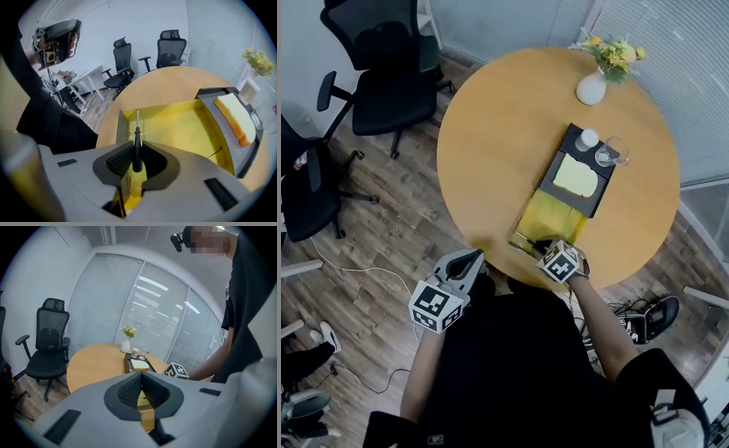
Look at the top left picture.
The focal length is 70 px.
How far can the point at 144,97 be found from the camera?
10.01 inches

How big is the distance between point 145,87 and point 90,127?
1.333 metres

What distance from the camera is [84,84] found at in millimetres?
1672

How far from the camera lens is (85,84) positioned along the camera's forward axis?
1661mm

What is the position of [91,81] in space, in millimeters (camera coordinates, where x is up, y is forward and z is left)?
(563, 1090, 964)

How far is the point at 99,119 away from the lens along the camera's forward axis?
3.893 ft

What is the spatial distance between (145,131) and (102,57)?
1851 millimetres

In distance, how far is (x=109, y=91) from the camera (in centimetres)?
177.0

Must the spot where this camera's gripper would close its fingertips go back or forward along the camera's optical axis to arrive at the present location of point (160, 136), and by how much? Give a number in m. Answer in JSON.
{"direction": "forward", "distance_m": 0.046}

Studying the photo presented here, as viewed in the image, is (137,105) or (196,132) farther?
(137,105)

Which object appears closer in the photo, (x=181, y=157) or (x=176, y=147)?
(x=181, y=157)

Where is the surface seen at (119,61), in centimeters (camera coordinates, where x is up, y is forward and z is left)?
(96.8, 110.8, 38.1)

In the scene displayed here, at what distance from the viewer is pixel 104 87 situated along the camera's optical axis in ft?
6.029

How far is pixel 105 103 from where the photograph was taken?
4.756 feet

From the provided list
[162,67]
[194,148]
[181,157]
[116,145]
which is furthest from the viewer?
[162,67]

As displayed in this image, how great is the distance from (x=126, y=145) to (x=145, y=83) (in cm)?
30.7

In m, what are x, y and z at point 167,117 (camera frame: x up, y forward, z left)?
(-0.024, 0.179, -0.086)

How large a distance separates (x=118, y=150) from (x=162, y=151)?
0.162ft

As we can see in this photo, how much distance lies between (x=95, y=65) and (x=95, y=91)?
89.7 cm

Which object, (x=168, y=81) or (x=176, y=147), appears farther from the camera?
(x=168, y=81)

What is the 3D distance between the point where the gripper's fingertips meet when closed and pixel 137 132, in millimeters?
20

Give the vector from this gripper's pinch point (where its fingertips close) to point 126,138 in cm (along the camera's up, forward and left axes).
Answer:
(-2.1, 4.9, 2.5)

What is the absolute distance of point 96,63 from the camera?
1263 millimetres

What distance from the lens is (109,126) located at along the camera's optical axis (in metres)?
0.198

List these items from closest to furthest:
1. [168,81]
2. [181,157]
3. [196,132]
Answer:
[181,157], [196,132], [168,81]

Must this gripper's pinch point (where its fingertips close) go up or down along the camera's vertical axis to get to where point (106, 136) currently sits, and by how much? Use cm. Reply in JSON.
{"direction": "down", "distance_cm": 3.1}

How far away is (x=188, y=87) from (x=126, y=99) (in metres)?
0.293
